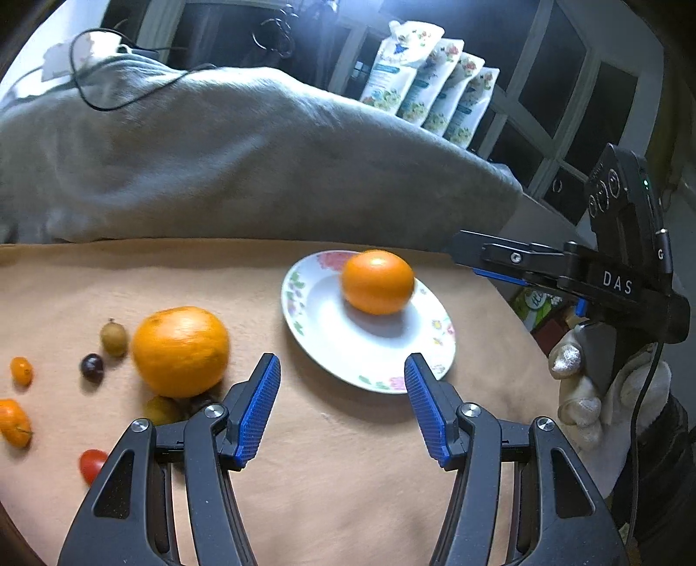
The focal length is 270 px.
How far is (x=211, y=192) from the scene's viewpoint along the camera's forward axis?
219 millimetres

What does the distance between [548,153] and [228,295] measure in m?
2.10

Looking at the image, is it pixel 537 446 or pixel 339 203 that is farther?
pixel 339 203

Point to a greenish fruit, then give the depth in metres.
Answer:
(162, 409), 0.131 metres

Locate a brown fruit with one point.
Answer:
(113, 337)

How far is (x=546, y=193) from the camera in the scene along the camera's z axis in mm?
1487

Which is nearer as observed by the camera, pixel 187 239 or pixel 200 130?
pixel 200 130

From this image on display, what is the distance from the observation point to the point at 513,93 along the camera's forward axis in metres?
0.92

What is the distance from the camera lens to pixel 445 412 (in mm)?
75

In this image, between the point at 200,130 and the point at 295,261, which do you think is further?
the point at 295,261

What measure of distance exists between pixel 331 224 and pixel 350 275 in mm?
85

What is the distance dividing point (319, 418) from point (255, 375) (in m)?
0.11

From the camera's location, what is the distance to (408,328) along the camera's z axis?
28.0 cm

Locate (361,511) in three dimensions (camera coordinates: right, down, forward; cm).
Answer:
(1.3, 15.2, 13.7)

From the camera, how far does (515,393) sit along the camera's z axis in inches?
10.20

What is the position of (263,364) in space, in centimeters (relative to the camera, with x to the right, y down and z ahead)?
(-3.3, 3.2, 10.7)

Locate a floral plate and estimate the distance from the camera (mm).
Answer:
(330, 344), 232 mm

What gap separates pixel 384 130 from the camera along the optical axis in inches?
9.91

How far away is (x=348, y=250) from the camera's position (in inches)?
13.52

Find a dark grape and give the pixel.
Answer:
[92,368]

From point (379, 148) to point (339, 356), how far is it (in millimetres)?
221

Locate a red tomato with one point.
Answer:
(92, 464)
